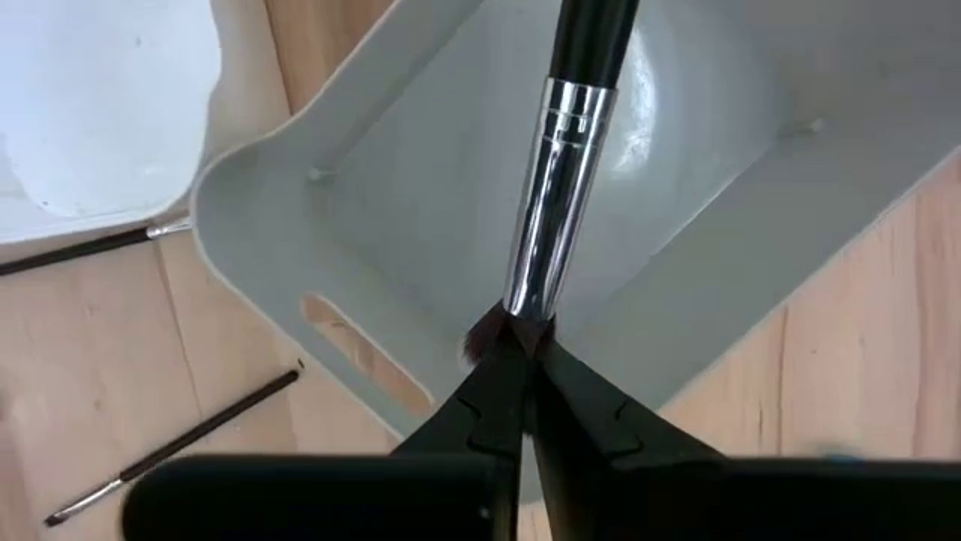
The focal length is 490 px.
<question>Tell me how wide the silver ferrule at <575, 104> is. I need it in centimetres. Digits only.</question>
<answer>1.2</answer>
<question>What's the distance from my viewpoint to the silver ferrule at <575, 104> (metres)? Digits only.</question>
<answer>0.084</answer>
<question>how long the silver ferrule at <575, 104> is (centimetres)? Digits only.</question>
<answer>4.6</answer>
